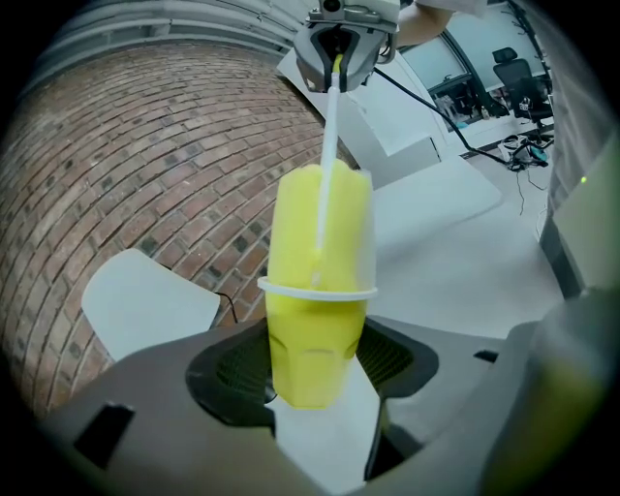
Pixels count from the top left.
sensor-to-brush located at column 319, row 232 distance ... 0.065 m
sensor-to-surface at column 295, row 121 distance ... 0.775 m
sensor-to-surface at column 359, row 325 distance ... 0.068 m
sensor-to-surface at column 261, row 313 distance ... 0.412 m
